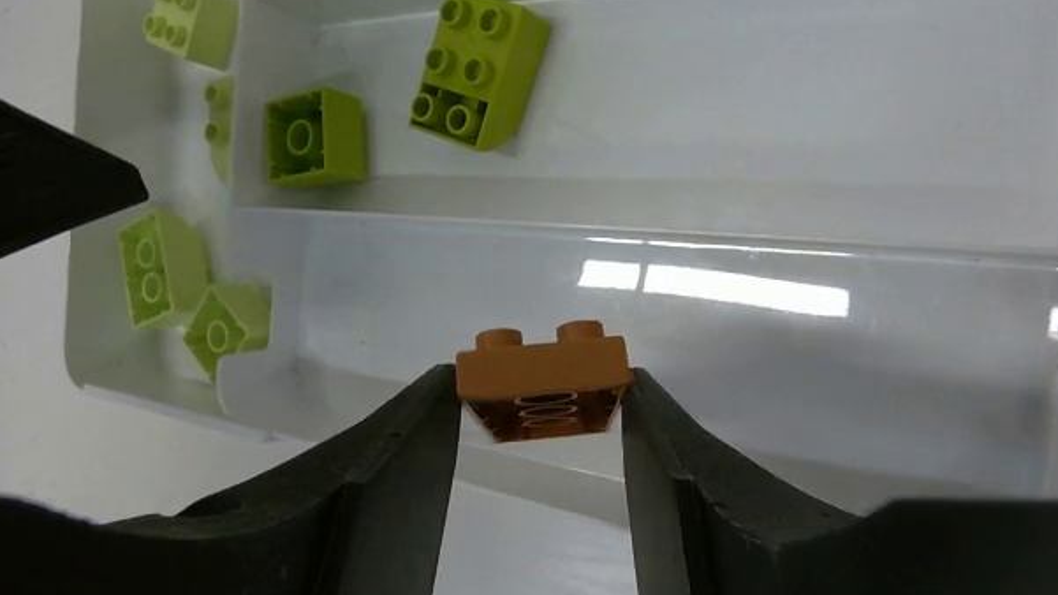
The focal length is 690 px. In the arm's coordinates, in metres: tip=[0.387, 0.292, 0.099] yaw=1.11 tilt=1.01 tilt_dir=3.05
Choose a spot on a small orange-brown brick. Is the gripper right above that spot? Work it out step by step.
Small orange-brown brick: pixel (543, 363)
Going straight down, the gripper lands at: (537, 384)
Gap right in the image ~ 0.010 m
Gap up in the image ~ 0.005 m
Image right, in the arm's axes = (cos(yaw), sin(yaw)) = (cos(1.11), sin(1.11)) = (0.445, 0.896)
Image up, in the arm's axes = (-sin(yaw), cos(yaw)) = (-0.896, 0.445)
Move = gap right * image right + gap up * image up = 0.010 * (0.445, 0.896) + 0.005 * (-0.896, 0.445) = (0.000, 0.011) m
New position = tip + move = (0.387, 0.292) + (0.000, 0.011) = (0.387, 0.303) m
Length of the move = sqrt(0.000**2 + 0.011**2) = 0.011 m
Lined up (within 0.02 m)? 0.011 < 0.02, so yes
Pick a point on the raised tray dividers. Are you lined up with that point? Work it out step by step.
Raised tray dividers: pixel (690, 212)
Going straight down, the gripper lands at: (537, 384)
Gap right in the image ~ 0.009 m
Gap up in the image ~ 0.047 m
Image right, in the arm's axes = (cos(yaw), sin(yaw)) = (cos(1.11), sin(1.11)) = (0.445, 0.896)
Image up, in the arm's axes = (-sin(yaw), cos(yaw)) = (-0.896, 0.445)
Move = gap right * image right + gap up * image up = 0.009 * (0.445, 0.896) + 0.047 * (-0.896, 0.445) = (-0.038, 0.029) m
New position = tip + move = (0.387, 0.292) + (-0.038, 0.029) = (0.349, 0.321) m
Length of the move = sqrt((-0.038)**2 + 0.029**2) = 0.048 m
Lined up (within 0.02 m)? 0.048 >= 0.02, so no
